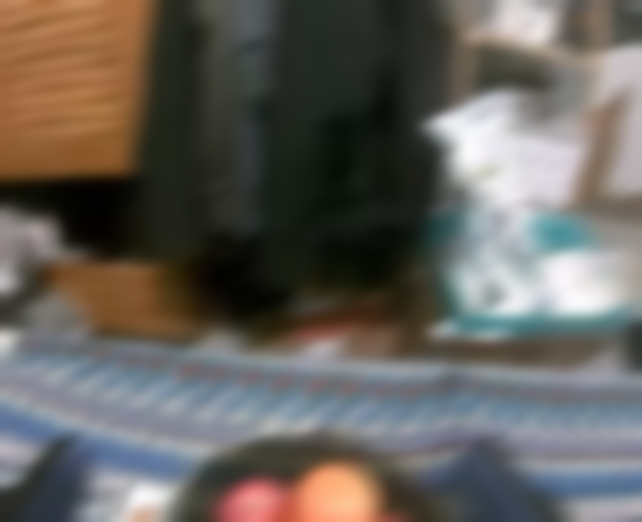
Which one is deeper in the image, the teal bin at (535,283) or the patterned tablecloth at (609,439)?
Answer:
teal bin
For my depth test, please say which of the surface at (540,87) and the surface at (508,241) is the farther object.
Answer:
surface at (540,87)
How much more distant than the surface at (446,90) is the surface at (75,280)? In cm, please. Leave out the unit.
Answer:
20.1
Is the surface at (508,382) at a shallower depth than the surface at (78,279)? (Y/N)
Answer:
Y
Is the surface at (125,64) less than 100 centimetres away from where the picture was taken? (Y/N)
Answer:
Y
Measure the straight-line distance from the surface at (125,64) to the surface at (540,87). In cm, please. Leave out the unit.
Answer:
82.4
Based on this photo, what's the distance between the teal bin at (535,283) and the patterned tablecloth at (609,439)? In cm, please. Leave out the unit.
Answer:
31.0
